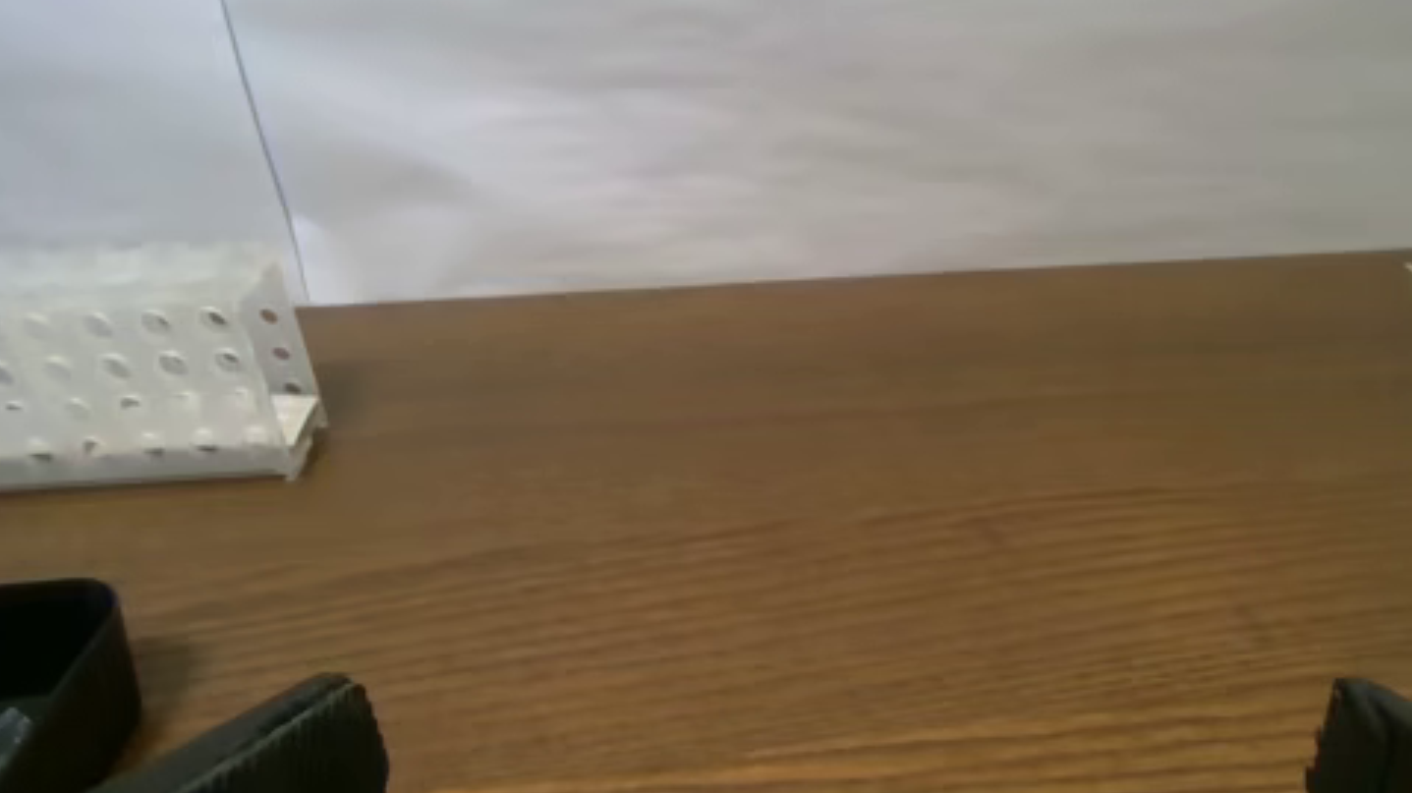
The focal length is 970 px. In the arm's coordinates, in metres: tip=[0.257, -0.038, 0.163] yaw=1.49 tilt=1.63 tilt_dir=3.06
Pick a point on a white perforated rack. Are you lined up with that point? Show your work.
White perforated rack: at (104, 361)
Where the gripper would land if lowered vertically: below the picture
Offset right in the picture ≈ -0.330 m
Offset up in the picture ≈ 0.273 m
Picture right, in the arm's axes = (cos(yaw), sin(yaw)) = (cos(1.49), sin(1.49)) = (0.081, 0.997)
Picture up, in the arm's axes = (-sin(yaw), cos(yaw)) = (-0.997, 0.081)
Move = offset right * picture right + offset up * picture up = -0.330 * (0.081, 0.997) + 0.273 * (-0.997, 0.081) = (-0.299, -0.307) m
New position = tip + move = (0.257, -0.038) + (-0.299, -0.307) = (-0.042, -0.345) m
Distance to move = sqrt((-0.299)^2 + (-0.307)^2) = 0.429 m
Lined up (within 0.02 m)? 0.429 >= 0.02, so no
